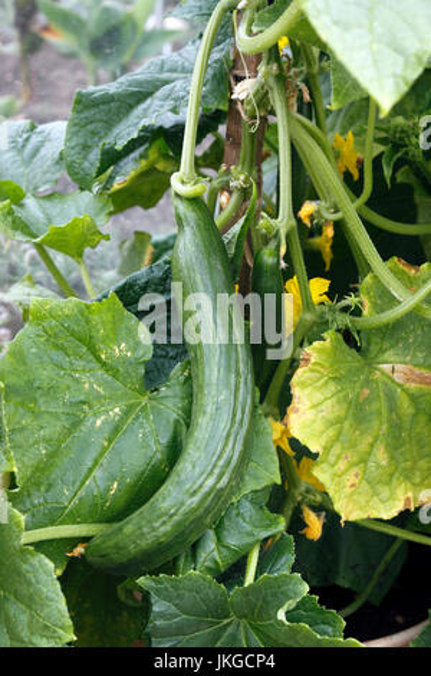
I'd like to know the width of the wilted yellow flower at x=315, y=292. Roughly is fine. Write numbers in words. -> Twenty-nine millimetres.
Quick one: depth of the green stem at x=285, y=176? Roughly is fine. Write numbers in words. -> Nine hundred nine millimetres.
